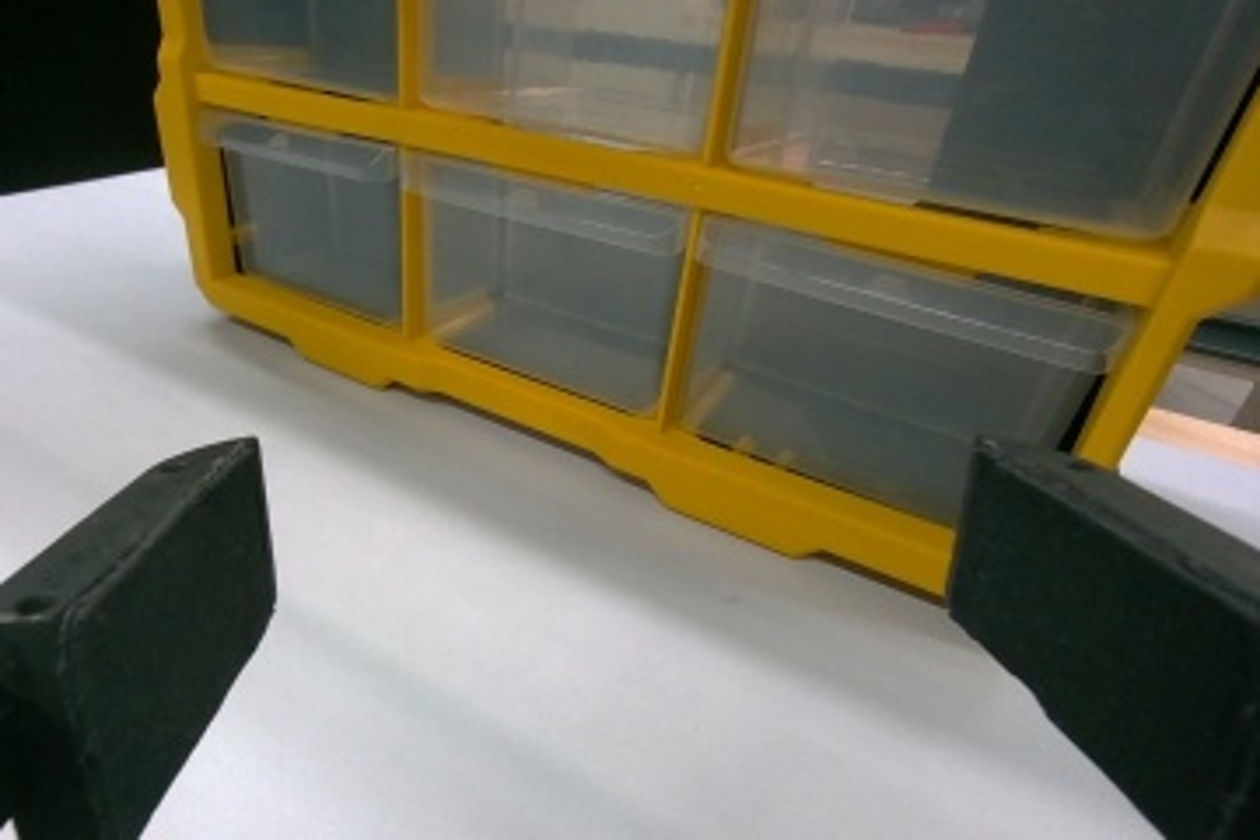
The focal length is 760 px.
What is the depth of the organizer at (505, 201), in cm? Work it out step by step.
Real size ≈ 38.9 cm
Edges: (208, 297), (1251, 297)
Size in the image = 1251 − 208 = 1043 px
Depth = focal length × real size / size in the image = 760 × 38.9 / 1043 = 28.3 cm
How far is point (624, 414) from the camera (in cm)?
28.8
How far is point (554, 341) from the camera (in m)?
0.298
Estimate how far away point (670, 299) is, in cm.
26.1
